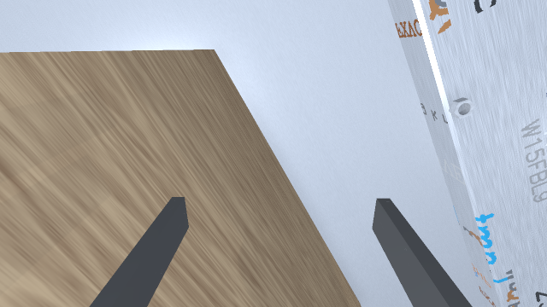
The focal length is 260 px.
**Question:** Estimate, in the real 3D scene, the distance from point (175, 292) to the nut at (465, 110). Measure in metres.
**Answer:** 0.216m

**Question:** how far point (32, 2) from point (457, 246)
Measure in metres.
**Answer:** 1.549m

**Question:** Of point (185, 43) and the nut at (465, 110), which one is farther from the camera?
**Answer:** point (185, 43)

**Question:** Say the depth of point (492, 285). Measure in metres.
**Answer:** 0.206m

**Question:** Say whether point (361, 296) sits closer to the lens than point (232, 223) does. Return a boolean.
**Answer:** false

